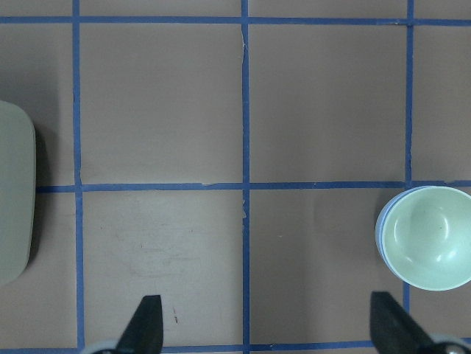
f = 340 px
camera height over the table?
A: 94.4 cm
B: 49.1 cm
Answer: B
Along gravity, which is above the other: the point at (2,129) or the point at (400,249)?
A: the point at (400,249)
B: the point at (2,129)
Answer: B
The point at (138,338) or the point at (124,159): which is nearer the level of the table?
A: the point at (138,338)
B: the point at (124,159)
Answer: B
